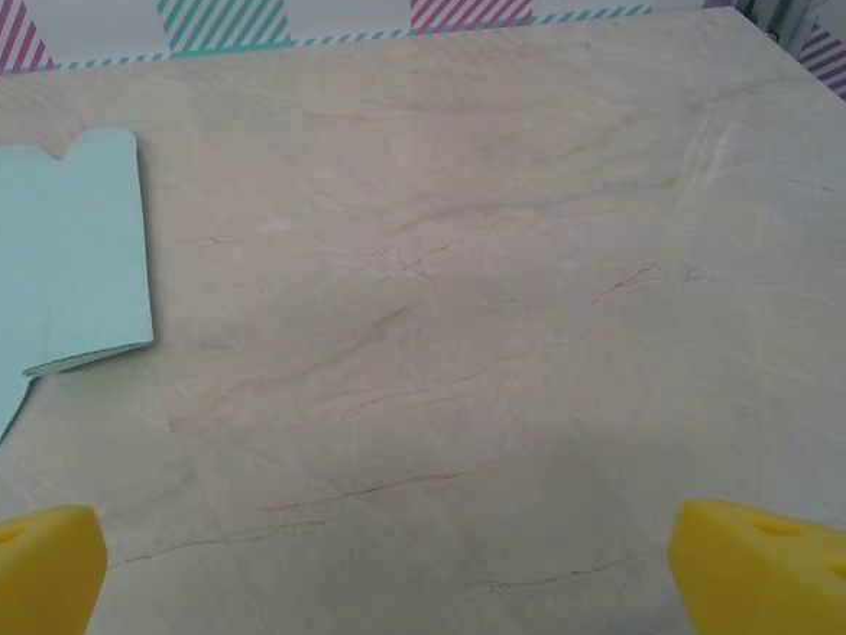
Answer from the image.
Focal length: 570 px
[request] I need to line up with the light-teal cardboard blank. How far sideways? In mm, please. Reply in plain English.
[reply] 150 mm left, roughly.
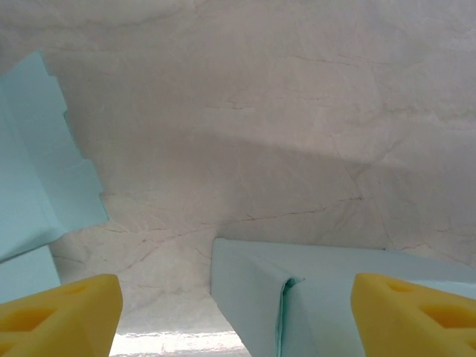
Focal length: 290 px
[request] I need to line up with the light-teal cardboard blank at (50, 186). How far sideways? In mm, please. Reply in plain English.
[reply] 107 mm left, roughly.
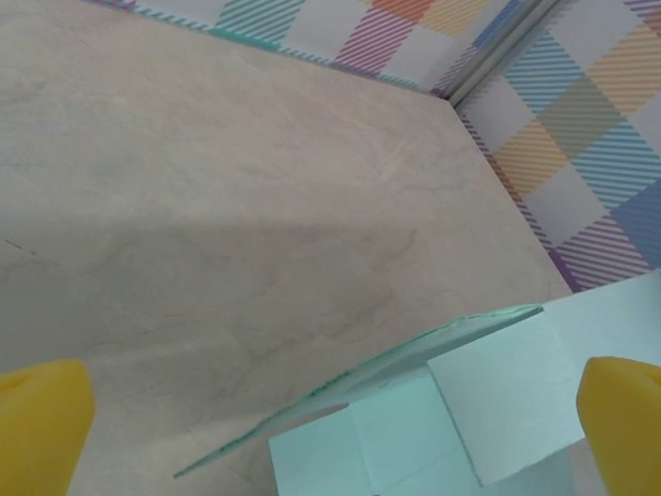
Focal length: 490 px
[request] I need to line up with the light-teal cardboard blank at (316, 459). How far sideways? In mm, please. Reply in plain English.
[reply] 6 mm left, roughly.
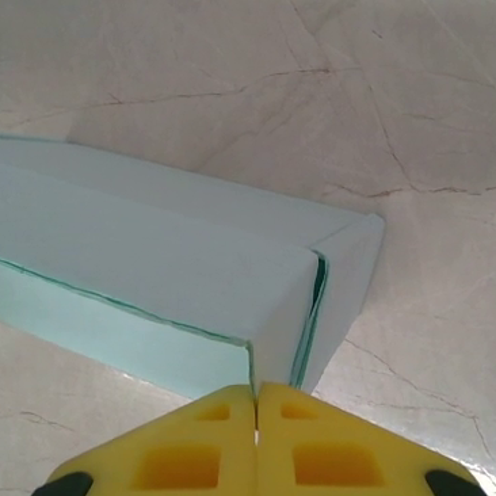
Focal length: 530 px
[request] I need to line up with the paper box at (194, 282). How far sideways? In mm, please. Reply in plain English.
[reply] 11 mm left, roughly.
